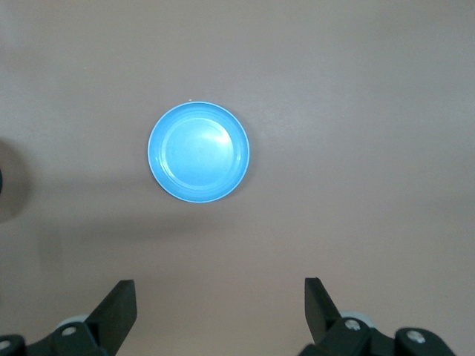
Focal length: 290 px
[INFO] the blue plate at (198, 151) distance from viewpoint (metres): 0.577
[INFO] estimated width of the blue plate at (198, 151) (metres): 0.198
